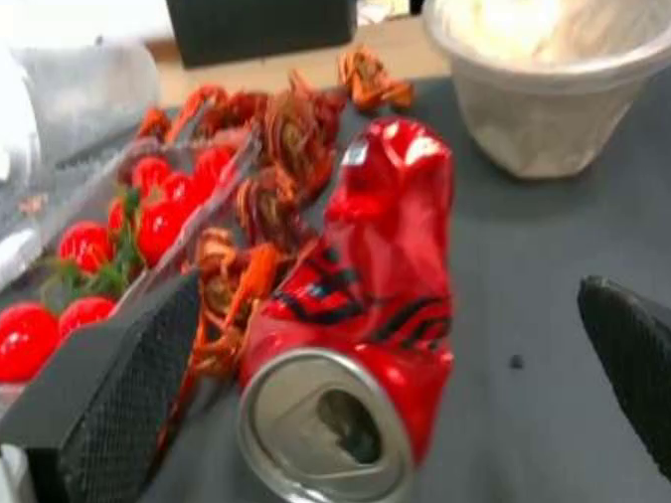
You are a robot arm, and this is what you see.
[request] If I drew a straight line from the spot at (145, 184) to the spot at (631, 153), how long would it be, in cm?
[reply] 30.8 cm
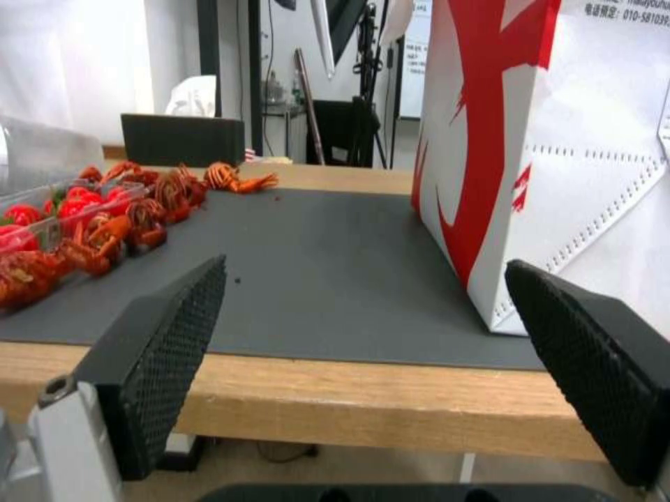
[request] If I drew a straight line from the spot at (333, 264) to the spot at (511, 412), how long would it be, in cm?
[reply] 18.6 cm
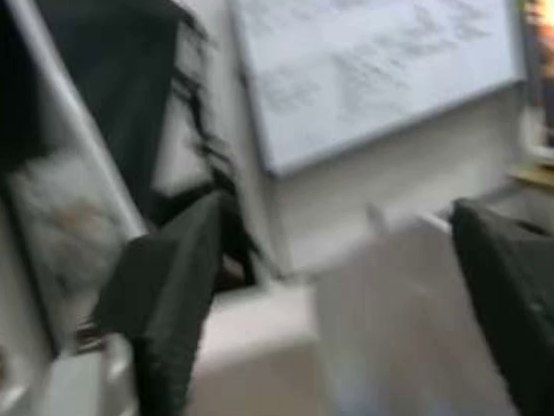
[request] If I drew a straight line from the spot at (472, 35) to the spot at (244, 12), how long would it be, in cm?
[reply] 124.8 cm
